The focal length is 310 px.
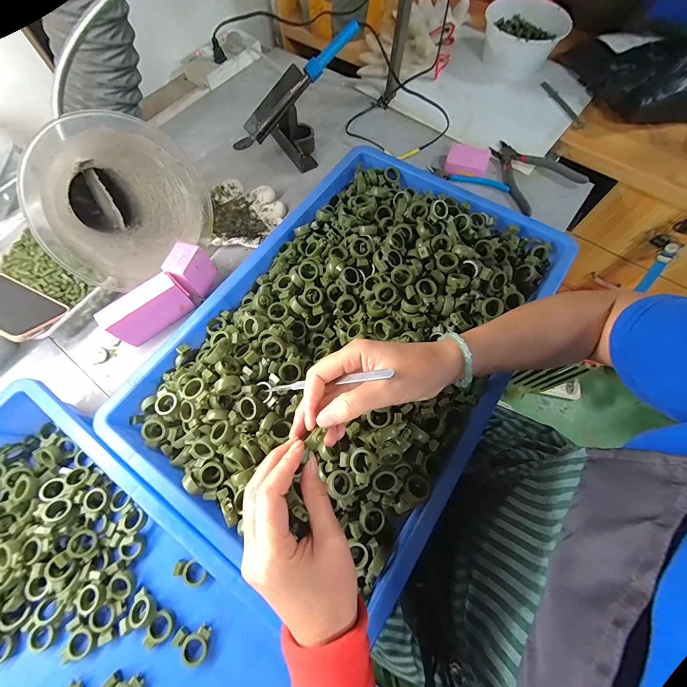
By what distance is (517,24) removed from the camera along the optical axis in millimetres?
709

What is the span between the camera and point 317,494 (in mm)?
241

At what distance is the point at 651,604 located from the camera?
172 mm

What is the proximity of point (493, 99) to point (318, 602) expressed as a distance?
3.092 feet

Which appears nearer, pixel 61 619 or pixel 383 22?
pixel 61 619

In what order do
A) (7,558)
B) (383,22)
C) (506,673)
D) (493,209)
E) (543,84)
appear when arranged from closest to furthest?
(506,673) → (7,558) → (493,209) → (543,84) → (383,22)

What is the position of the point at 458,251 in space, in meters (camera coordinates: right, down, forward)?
(0.147, -0.117, 0.393)

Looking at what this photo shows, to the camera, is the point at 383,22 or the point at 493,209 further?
the point at 383,22

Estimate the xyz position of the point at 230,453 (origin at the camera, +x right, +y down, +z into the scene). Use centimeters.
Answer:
(-11.8, 11.5, 32.1)

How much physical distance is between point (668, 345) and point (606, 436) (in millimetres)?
1075

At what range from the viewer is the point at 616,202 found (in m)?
0.646

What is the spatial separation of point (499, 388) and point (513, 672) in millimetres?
232

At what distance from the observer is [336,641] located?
20.6cm

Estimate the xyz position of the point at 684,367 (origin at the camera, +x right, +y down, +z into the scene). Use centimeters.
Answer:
(27.0, 1.9, 24.3)

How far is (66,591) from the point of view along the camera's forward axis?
335mm

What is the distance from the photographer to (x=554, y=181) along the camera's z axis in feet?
1.918

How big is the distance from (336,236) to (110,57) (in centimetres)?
42.0

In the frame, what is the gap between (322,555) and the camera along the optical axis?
216 mm

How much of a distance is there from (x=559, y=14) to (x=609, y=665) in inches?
42.22

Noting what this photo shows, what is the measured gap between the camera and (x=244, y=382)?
35.4 centimetres

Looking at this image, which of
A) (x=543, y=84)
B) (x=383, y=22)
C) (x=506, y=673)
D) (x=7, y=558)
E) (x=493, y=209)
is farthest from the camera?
(x=383, y=22)

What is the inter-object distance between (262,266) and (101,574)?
41.0cm

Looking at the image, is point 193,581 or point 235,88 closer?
point 193,581
